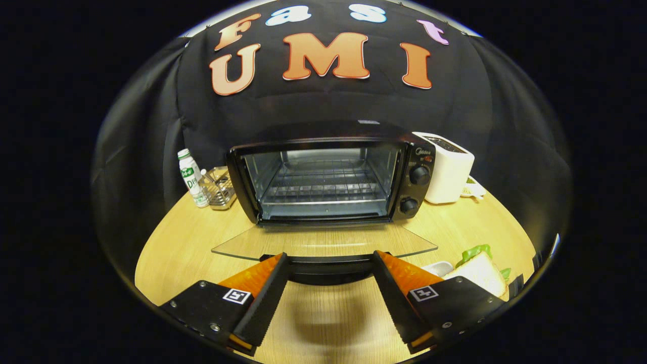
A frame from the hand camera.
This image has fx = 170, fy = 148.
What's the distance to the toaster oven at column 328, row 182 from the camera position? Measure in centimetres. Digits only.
38.0
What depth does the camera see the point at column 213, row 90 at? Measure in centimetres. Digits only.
48.6
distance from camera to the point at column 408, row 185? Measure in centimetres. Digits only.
24.4
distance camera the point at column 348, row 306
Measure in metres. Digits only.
0.170
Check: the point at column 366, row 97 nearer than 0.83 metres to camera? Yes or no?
yes
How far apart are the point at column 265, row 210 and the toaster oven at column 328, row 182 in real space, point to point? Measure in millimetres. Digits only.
162
